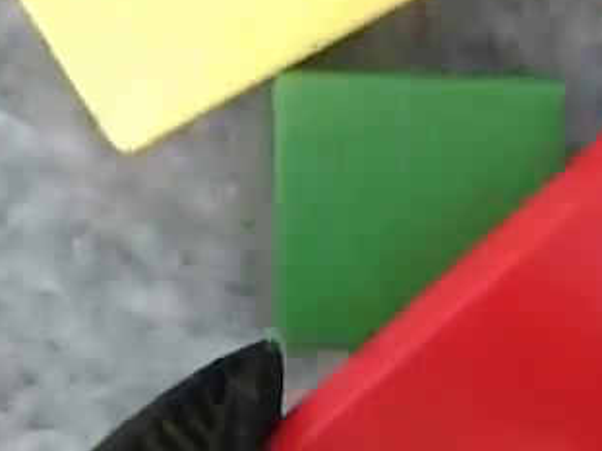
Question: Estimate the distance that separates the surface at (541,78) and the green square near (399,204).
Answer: About 2.3 centimeters, straight-line.

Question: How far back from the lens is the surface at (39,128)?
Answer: 12.0 centimeters or so.

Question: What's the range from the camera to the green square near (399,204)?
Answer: 10.9 centimeters.

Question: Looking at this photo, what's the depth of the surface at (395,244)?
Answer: It's 11.1 centimeters away.

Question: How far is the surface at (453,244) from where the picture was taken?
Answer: Maybe 11.0 centimeters.

